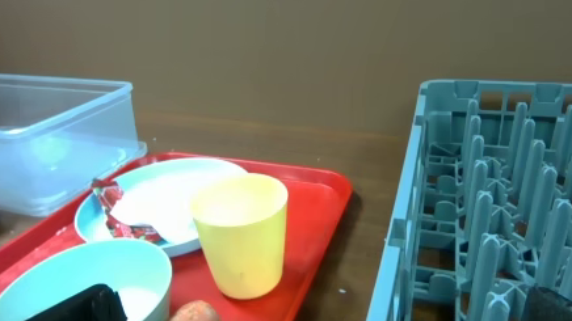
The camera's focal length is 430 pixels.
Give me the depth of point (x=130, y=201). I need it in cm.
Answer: Roughly 48.5 centimetres
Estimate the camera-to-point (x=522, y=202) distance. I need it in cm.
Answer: Roughly 39.7 centimetres
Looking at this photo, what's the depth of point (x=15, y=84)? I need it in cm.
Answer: Roughly 68.2 centimetres
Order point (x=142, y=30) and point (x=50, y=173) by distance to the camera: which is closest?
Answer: Point (x=50, y=173)
